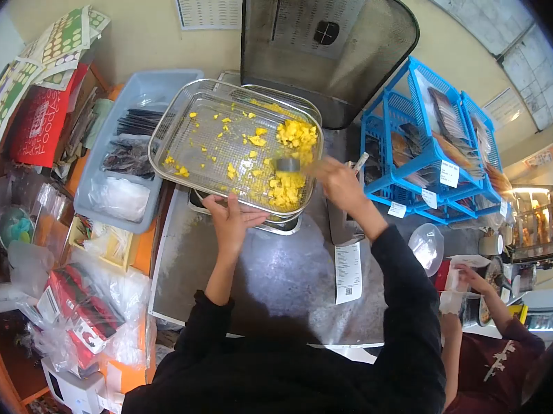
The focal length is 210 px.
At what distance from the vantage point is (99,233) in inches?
17.05

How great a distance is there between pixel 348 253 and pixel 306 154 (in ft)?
0.947

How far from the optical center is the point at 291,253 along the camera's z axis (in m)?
0.540

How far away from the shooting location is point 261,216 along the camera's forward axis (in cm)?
42.4

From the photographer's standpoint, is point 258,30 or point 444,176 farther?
point 258,30

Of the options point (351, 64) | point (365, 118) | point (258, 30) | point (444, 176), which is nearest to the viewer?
point (444, 176)

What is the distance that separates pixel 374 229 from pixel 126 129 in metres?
0.698

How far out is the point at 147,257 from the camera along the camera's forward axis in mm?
489

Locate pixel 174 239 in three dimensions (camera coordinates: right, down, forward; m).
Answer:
(-0.261, 0.085, 0.501)

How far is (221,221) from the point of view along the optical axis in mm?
367

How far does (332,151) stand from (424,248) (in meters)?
0.436

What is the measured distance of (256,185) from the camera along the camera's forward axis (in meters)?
0.486

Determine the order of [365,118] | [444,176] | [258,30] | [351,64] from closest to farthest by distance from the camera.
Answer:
[444,176] → [258,30] → [351,64] → [365,118]

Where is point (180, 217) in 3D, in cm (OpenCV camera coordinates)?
(-24.8, 2.9, 51.7)

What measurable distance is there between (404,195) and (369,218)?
330mm

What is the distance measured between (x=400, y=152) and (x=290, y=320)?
1.683 ft

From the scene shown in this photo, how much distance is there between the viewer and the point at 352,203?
0.374 meters

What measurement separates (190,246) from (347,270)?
41.7 cm

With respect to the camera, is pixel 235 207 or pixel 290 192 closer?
pixel 235 207

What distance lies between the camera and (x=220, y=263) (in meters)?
0.353

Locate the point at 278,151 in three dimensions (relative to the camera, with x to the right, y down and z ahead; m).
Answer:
(0.006, -0.139, 0.520)

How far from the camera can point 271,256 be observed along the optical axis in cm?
53.0

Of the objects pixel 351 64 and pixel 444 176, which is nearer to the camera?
pixel 444 176
